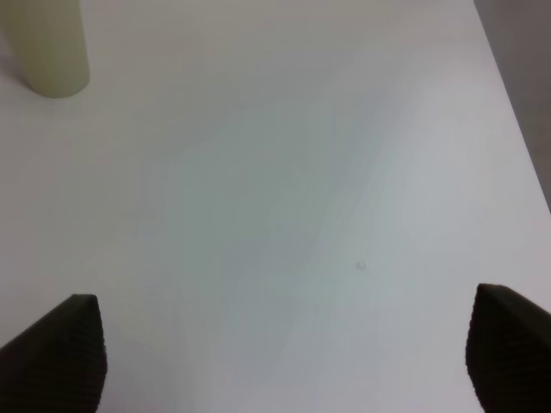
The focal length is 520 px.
<question>Please say distance from gripper finger tip until the pale green cup at (48, 48).</question>
<answer>383 millimeters</answer>
